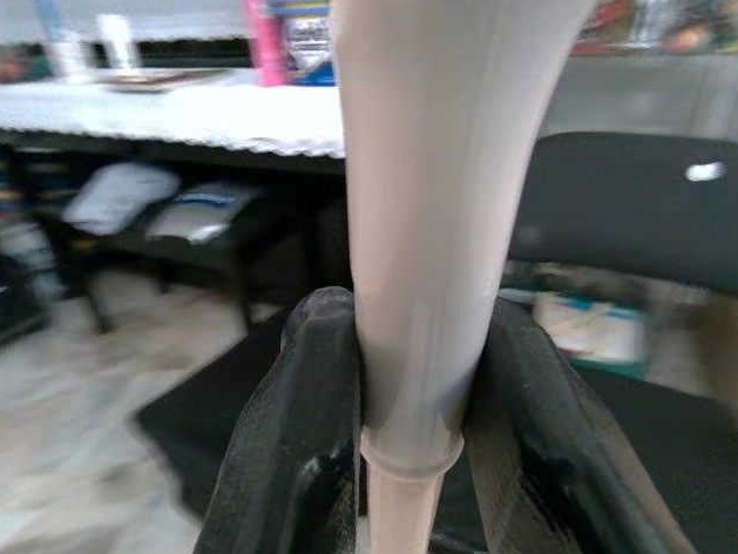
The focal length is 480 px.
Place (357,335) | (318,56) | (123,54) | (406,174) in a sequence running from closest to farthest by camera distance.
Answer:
1. (406,174)
2. (357,335)
3. (318,56)
4. (123,54)

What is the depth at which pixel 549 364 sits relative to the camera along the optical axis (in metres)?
0.070

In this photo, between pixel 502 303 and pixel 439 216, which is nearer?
pixel 439 216

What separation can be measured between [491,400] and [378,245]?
3.0 cm

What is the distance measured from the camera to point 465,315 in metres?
0.070

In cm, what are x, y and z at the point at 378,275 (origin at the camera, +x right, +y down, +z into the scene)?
(0.1, 0.0, 6.8)

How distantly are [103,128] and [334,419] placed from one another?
1.308 m

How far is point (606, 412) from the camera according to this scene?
0.208ft

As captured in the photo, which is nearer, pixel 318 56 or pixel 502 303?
pixel 502 303

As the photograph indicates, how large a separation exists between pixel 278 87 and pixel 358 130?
98.7cm

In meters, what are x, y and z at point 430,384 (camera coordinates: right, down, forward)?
(0.010, 0.018, 0.078)

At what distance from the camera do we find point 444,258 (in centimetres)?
6.4

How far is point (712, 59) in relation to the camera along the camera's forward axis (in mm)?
913

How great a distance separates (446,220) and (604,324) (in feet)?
3.732

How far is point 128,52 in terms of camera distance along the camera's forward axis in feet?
3.789

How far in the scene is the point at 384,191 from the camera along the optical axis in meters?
0.062

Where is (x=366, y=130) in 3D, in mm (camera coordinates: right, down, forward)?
(0, -19, 60)

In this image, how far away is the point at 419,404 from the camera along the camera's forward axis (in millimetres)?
80

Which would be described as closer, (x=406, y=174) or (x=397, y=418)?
(x=406, y=174)

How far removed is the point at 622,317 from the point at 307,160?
801 mm

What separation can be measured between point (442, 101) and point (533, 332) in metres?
0.042

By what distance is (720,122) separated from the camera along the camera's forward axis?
98.6 cm

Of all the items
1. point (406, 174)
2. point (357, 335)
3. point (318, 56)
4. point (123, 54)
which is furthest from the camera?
point (123, 54)
